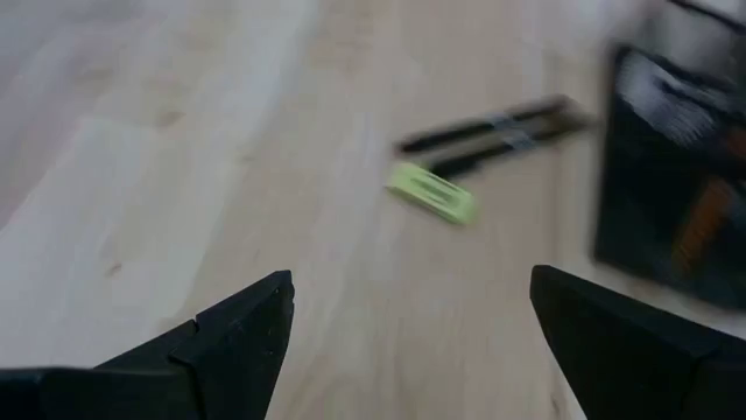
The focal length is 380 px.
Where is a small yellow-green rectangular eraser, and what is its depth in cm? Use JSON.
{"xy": [415, 184], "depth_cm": 22.5}
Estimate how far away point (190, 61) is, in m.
0.239
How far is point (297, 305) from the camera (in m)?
0.186
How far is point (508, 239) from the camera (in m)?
0.222
